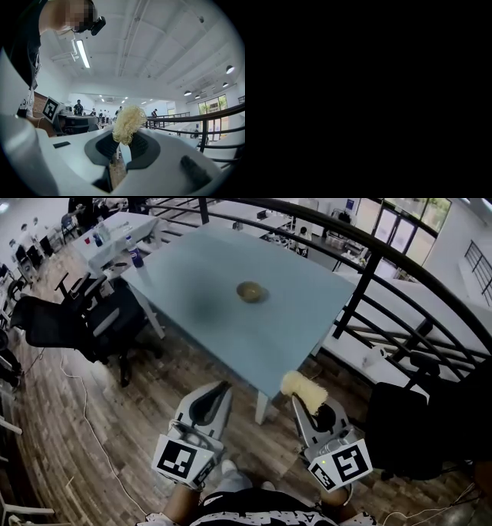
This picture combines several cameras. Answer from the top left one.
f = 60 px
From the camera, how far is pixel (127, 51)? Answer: Estimated at 83.6 in.
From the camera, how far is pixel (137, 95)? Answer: Estimated at 144.0 in.
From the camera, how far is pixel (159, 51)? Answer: Estimated at 78.4 in.
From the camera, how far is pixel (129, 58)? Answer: Estimated at 98.2 in.
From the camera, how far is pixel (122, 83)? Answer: Estimated at 140.6 in.
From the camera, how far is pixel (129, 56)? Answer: Estimated at 95.0 in.
